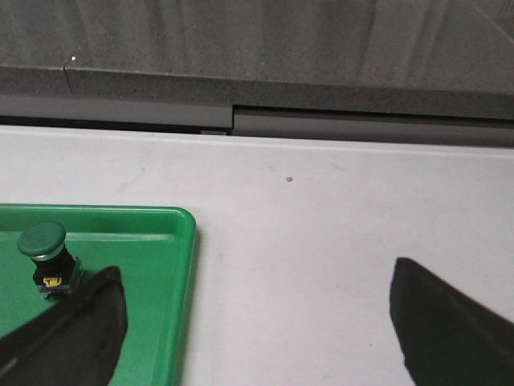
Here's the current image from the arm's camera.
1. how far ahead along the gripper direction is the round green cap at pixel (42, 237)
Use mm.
208 millimeters
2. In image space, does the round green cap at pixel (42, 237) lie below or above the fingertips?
above
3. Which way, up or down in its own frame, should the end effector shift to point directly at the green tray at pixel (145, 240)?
down
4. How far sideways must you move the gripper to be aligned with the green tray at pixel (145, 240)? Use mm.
left by 127 millimeters
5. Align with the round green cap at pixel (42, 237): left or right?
left
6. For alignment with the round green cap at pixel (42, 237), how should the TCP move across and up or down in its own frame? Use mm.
left by 188 millimeters, then down by 94 millimeters
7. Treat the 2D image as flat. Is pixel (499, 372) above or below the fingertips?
below
